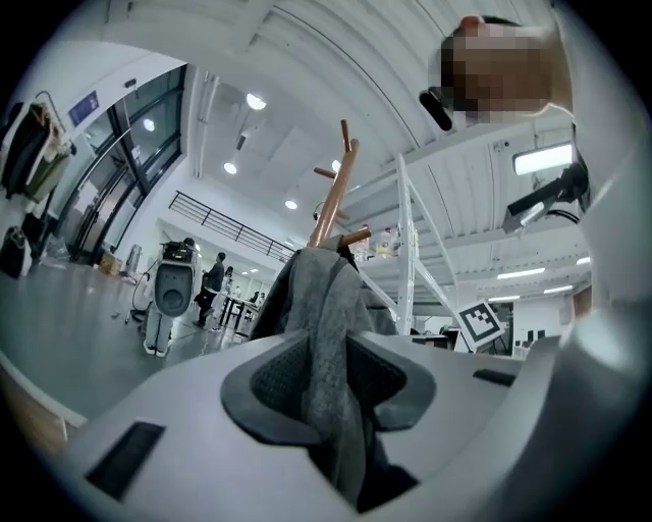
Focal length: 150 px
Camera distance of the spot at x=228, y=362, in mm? Its depth is about 60 mm.
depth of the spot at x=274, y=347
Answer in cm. The spot at x=274, y=347 sits about 7.7 cm away.
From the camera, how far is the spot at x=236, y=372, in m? Roughly 0.054 m from the viewpoint.
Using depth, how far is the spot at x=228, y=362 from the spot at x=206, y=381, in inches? I get 0.6 in.
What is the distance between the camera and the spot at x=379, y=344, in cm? The depth is 8.1 cm.
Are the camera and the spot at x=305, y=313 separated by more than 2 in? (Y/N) Y
